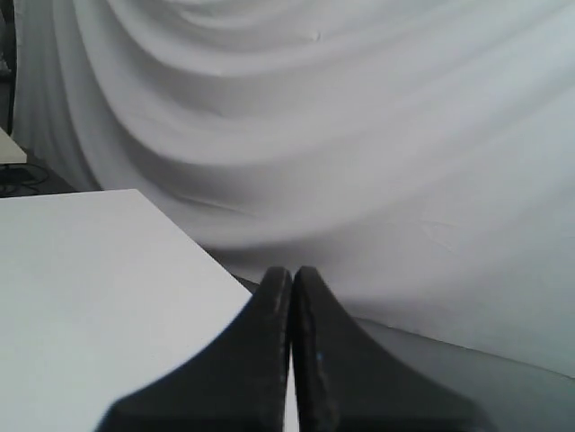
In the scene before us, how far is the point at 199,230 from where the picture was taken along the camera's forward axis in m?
1.058

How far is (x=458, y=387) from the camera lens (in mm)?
859

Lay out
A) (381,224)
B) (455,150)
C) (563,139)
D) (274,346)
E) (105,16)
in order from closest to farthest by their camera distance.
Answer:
1. (274,346)
2. (563,139)
3. (455,150)
4. (381,224)
5. (105,16)

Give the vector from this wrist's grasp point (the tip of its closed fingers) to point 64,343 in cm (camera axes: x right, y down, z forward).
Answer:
(-32.7, 17.9, 53.5)

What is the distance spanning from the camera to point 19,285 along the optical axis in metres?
0.729

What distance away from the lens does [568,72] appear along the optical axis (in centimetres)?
64.9

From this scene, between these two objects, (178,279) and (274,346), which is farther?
(178,279)

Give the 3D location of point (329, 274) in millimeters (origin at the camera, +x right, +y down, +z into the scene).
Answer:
(92, 165, 952)

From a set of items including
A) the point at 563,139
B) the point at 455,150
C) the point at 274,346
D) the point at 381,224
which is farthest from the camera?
the point at 381,224

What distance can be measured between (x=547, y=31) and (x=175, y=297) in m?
0.738

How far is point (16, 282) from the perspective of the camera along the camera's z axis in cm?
73.3

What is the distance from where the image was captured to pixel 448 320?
845 mm

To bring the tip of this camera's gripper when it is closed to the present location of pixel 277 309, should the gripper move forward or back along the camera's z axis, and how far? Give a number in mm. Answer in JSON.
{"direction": "back", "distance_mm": 29}

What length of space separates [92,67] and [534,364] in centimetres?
114.4

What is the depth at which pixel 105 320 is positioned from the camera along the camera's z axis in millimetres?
714

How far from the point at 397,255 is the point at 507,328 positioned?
0.221 meters

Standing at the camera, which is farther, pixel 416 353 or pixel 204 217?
pixel 204 217

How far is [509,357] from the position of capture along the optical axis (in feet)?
2.555

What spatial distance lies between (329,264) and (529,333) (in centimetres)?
38.0

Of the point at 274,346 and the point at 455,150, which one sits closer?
the point at 274,346

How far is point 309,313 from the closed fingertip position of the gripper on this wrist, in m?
0.032

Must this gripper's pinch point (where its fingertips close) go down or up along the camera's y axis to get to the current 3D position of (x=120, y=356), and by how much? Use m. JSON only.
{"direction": "down", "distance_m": 0.201}

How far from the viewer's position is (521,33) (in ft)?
2.187

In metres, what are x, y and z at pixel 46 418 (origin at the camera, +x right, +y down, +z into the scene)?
(-0.295, 0.270, 0.549)

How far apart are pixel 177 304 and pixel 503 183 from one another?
594 mm

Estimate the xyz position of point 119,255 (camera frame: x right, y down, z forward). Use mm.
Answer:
(-327, 112, 873)

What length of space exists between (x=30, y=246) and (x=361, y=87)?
0.667m
